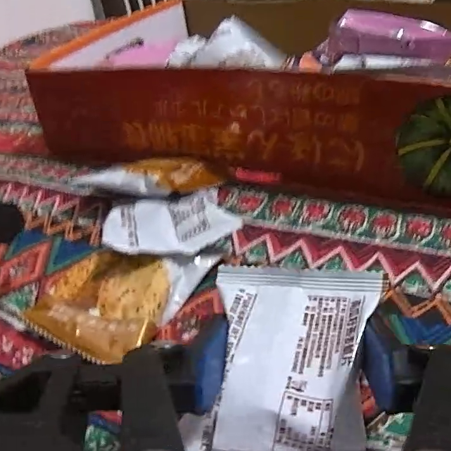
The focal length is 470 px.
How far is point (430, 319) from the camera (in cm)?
17.8
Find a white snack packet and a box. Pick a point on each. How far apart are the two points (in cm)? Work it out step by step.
White snack packet: pixel (190, 223), depth ≈ 20.1 cm
Box: pixel (439, 146), depth ≈ 21.7 cm
Difference in the image plane ≈ 12.1 cm
Depth difference = 21.7 − 20.1 = 1.6 cm
Straight-line distance = √(difference in the image plane² + depth difference²) = √(12.1² + 1.6²) = 12.2 cm
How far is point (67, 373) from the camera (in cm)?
7.8
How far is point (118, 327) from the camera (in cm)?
16.8
